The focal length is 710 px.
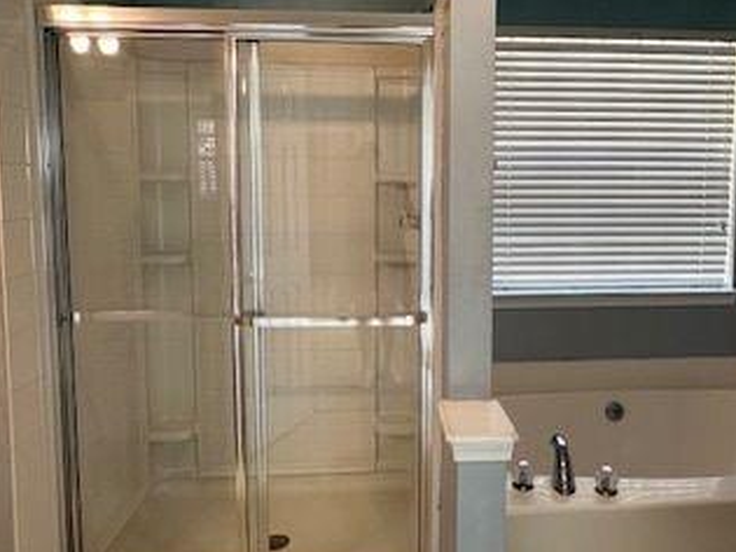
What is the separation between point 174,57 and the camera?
2.36 meters

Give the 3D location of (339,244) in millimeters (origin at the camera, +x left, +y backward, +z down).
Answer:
(96, -2669, -122)

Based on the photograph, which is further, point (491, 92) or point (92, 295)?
point (92, 295)

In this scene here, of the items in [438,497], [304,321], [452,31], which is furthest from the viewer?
[304,321]

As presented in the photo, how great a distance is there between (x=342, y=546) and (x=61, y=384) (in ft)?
3.51

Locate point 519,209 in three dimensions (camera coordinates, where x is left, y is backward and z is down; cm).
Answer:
(-64, -291, -28)

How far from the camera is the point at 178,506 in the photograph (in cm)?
279

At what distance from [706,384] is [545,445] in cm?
76

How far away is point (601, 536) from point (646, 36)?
6.33 feet

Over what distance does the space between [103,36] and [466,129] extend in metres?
1.14

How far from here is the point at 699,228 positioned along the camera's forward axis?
9.55 feet

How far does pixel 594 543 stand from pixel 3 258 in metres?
1.73

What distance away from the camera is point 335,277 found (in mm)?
2687

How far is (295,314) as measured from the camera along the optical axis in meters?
2.66

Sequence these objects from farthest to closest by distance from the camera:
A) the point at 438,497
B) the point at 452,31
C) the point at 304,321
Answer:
the point at 304,321, the point at 438,497, the point at 452,31

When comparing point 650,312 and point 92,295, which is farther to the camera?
point 650,312

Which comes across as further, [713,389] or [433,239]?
[713,389]

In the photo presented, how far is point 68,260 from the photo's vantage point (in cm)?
223

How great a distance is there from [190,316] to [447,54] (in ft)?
5.19

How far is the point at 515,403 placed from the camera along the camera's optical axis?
2911mm

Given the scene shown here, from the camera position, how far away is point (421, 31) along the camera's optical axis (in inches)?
81.0

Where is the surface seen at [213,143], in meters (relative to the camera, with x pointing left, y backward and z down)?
(0.52, -2.48, -0.46)

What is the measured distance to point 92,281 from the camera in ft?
8.01
